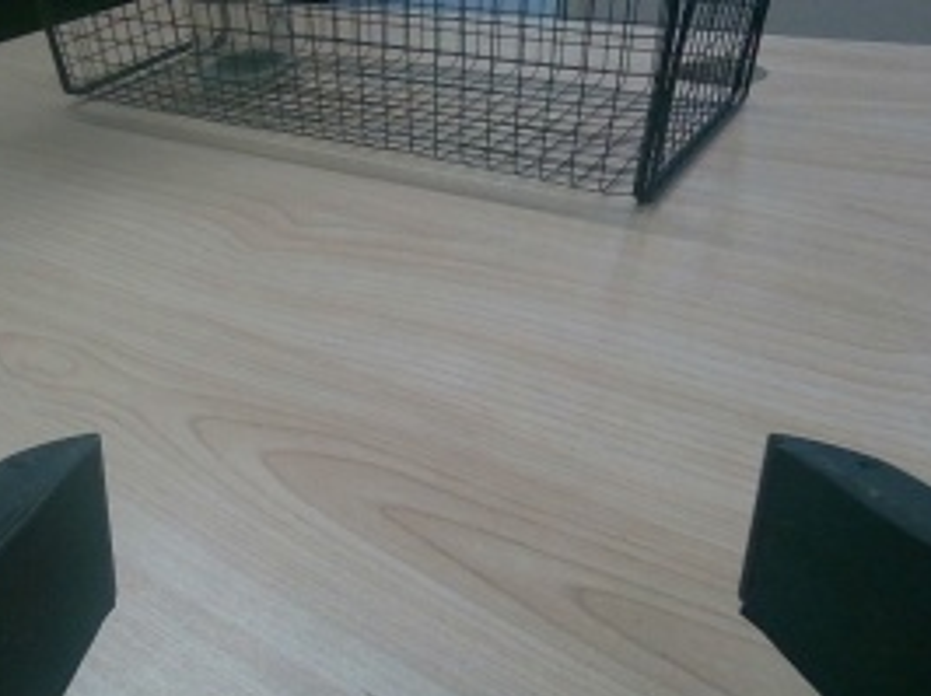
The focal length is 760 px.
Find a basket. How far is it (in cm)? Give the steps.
Position in the image: (407, 71)
Endpoints: (117, 103), (740, 103)
Size in the image = 740 - 117 = 623 px
Real size ≈ 35.3 cm
Depth = focal length × real size / size in the image = 760 × 35.3 / 623 = 43.1 cm
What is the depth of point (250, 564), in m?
0.180
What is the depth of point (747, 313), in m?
0.243
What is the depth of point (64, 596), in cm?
8.5
